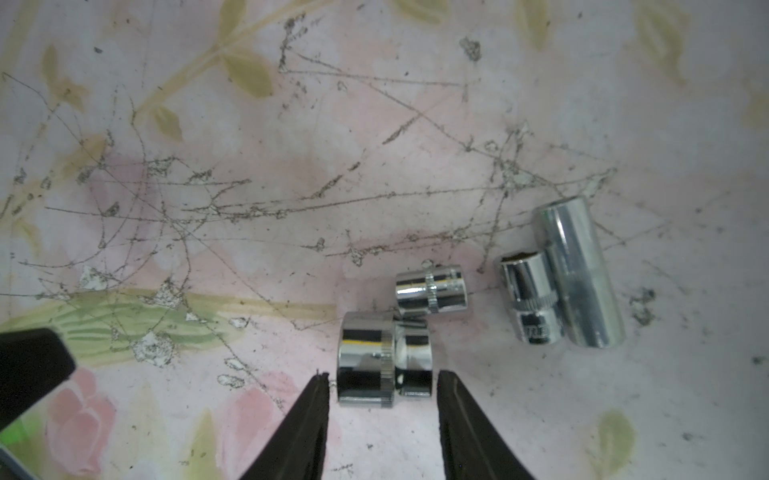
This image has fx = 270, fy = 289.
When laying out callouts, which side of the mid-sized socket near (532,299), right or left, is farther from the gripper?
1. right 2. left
1
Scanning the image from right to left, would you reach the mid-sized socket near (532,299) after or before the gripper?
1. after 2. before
2
